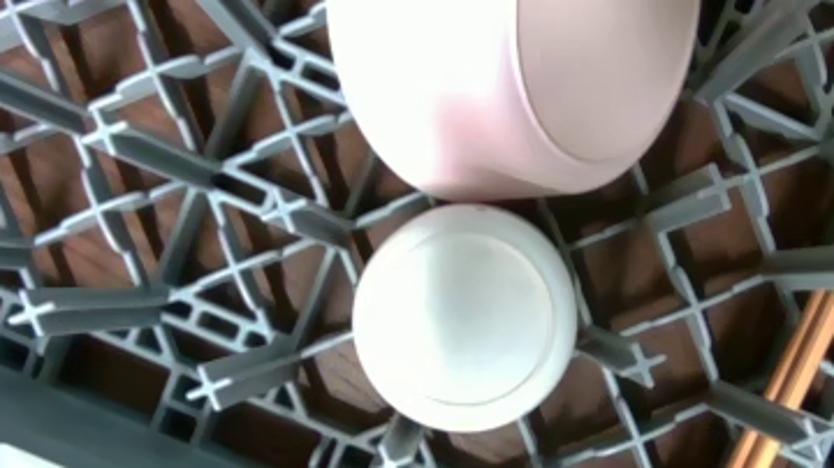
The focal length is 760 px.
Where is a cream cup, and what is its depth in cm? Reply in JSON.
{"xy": [466, 316], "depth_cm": 19.2}
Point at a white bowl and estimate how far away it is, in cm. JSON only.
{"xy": [522, 33], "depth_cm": 18.0}
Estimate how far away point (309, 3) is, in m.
0.287
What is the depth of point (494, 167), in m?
0.206
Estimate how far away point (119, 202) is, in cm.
27.5
